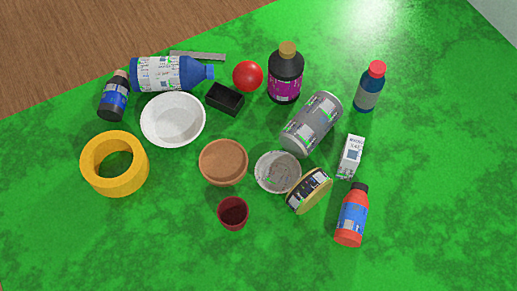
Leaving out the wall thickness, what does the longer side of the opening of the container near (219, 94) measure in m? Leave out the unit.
0.062

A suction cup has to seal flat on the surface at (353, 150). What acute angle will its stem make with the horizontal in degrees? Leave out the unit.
90

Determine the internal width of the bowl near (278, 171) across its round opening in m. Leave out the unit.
0.077

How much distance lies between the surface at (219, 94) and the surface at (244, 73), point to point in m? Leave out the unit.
0.077

